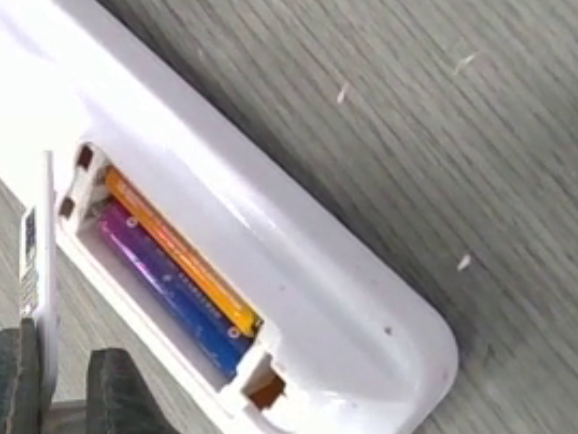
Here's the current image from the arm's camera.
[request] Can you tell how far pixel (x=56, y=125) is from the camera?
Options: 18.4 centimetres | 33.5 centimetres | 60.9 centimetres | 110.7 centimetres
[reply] 18.4 centimetres
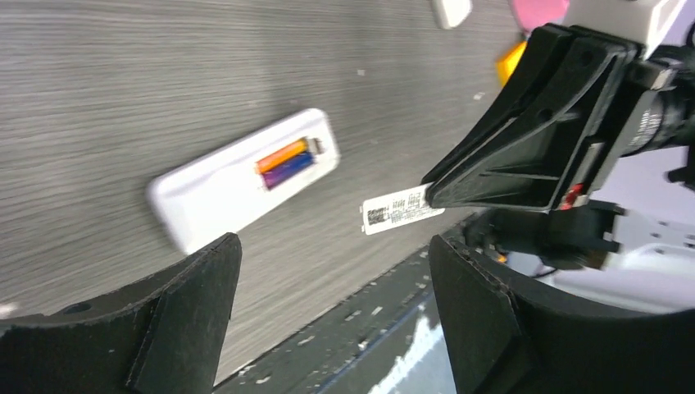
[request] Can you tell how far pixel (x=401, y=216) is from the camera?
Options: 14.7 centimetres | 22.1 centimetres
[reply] 22.1 centimetres
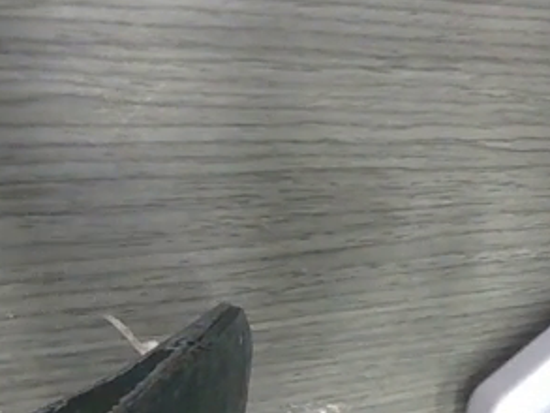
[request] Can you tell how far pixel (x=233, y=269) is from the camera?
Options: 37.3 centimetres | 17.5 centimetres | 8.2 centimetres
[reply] 17.5 centimetres
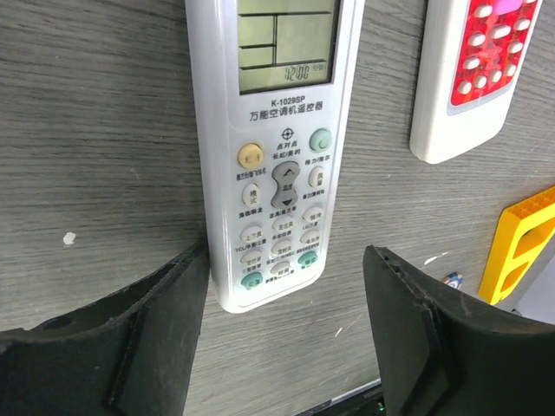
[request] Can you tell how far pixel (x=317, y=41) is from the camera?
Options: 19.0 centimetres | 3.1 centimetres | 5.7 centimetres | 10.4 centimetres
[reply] 10.4 centimetres
